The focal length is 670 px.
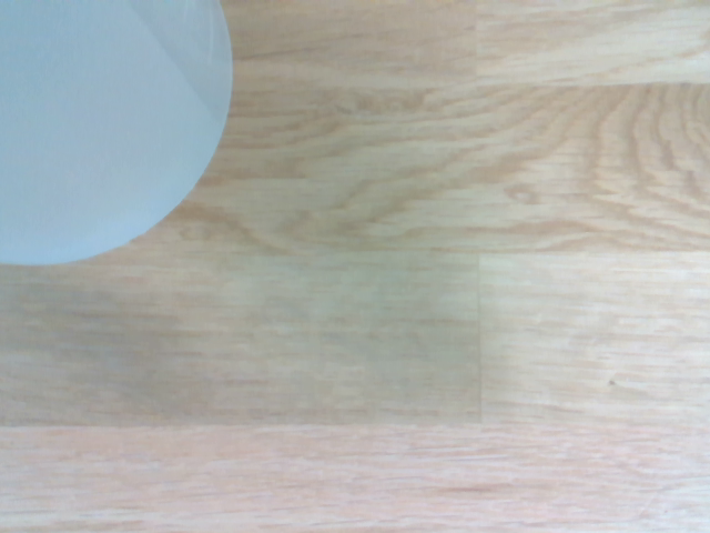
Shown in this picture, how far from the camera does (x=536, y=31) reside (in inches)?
8.52

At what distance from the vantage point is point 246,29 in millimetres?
220

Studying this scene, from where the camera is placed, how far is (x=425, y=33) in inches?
8.54

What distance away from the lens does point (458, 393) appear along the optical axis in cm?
21.6
